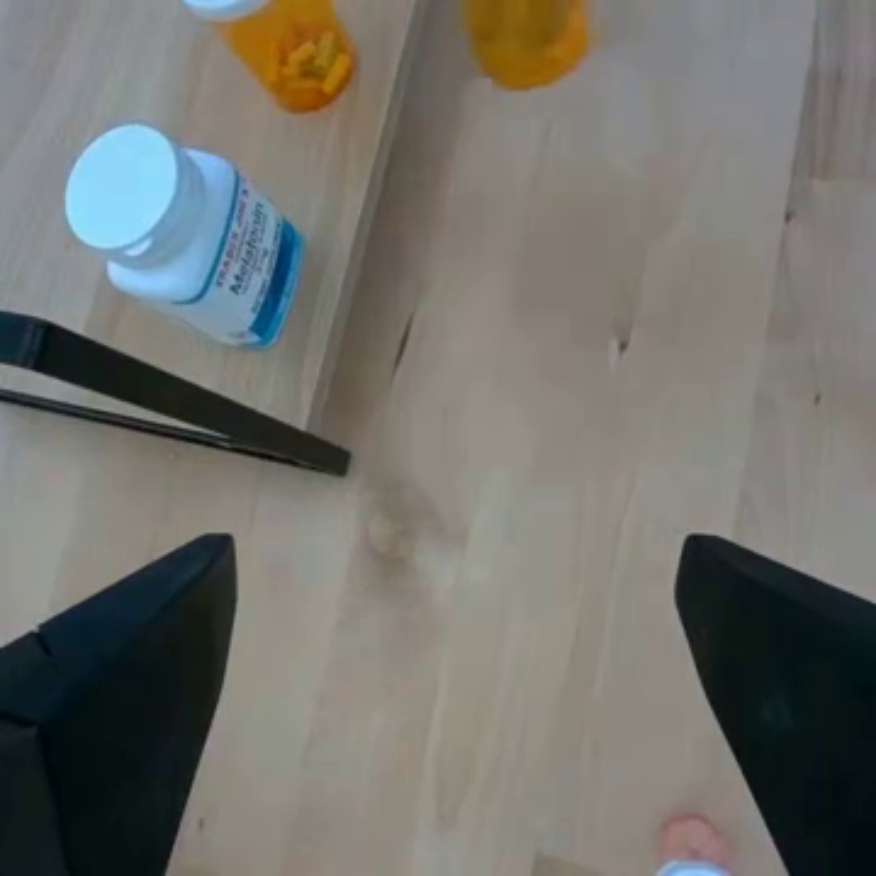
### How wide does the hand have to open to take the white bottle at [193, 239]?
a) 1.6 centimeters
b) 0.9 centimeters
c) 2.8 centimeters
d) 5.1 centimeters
d

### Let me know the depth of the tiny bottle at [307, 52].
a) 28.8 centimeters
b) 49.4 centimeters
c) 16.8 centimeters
a

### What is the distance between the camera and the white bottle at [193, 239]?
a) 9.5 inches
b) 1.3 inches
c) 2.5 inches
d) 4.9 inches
a

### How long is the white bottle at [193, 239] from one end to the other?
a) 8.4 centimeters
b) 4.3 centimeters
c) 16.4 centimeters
a

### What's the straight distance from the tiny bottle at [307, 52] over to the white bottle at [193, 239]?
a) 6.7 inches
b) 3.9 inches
b

